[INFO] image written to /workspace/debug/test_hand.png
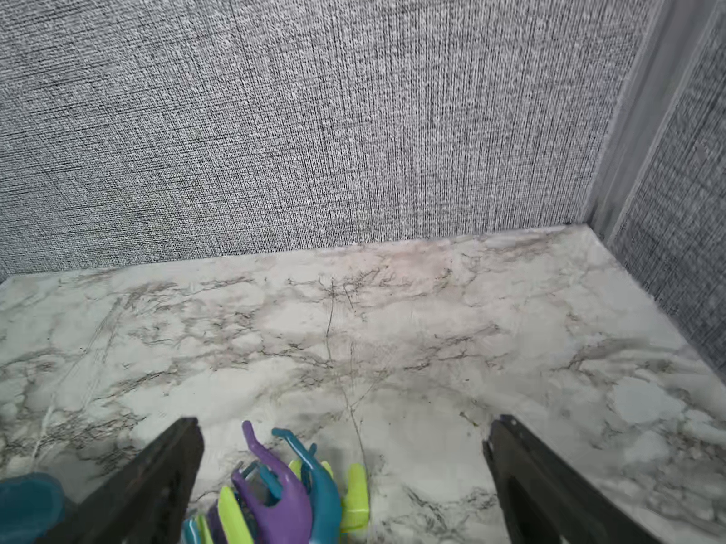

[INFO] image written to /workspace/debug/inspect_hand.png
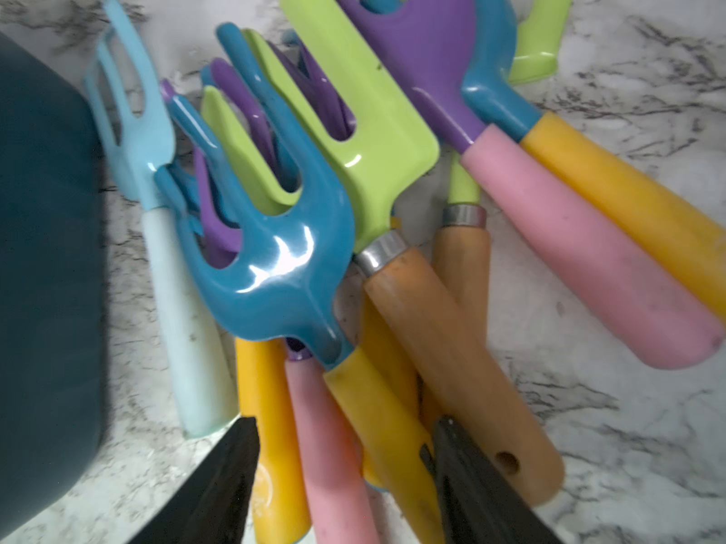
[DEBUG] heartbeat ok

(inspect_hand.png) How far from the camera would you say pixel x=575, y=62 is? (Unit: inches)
Its depth is about 5.7 inches.
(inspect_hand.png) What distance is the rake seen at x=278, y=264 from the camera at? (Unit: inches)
The rake seen at x=278, y=264 sits about 4.1 inches away.
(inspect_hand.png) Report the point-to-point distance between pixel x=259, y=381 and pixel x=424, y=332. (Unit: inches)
My estimate is 2.9 inches.
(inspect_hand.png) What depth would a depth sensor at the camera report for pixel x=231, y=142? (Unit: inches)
Roughly 4.5 inches from the viewpoint.
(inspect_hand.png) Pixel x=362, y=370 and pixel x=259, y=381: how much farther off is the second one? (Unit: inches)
0.9 inches.
